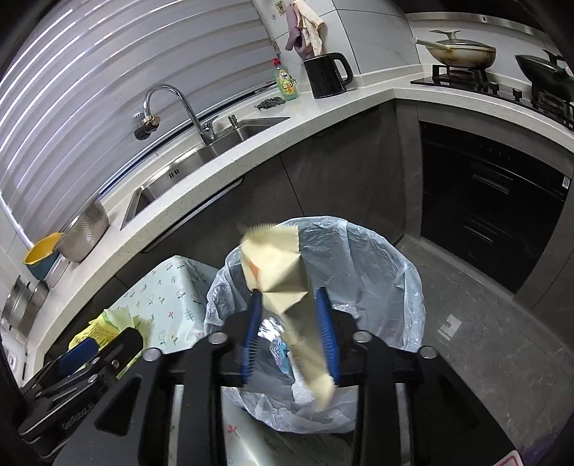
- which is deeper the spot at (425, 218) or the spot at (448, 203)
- the spot at (425, 218)
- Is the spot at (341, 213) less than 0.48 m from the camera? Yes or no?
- no
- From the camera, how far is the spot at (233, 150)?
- 0.510 m
